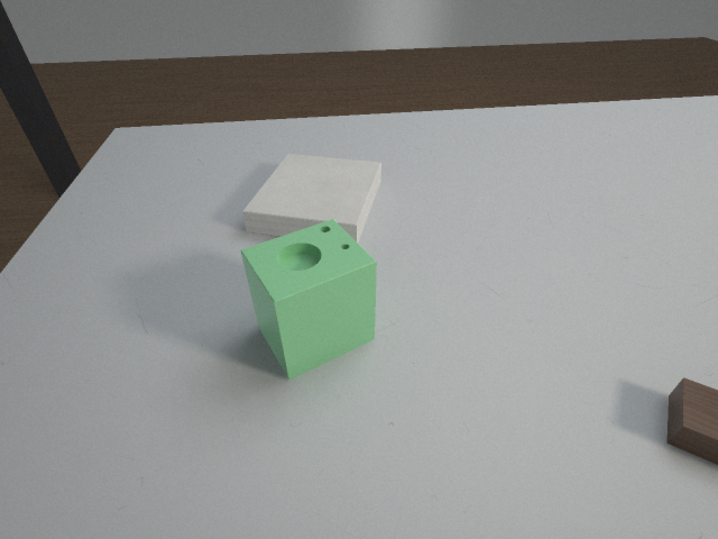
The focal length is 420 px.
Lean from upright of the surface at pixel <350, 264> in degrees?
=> 88°.
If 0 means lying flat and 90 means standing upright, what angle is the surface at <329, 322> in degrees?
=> 90°.
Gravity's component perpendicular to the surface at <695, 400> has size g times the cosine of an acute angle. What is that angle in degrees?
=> 0°.
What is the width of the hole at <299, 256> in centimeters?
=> 2.9 cm.
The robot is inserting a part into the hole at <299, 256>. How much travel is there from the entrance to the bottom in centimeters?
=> 1.0 cm.
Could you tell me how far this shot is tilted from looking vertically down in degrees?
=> 50°.
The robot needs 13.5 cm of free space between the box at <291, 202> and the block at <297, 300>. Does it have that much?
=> No.
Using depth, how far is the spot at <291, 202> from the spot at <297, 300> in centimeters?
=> 19.3 cm.
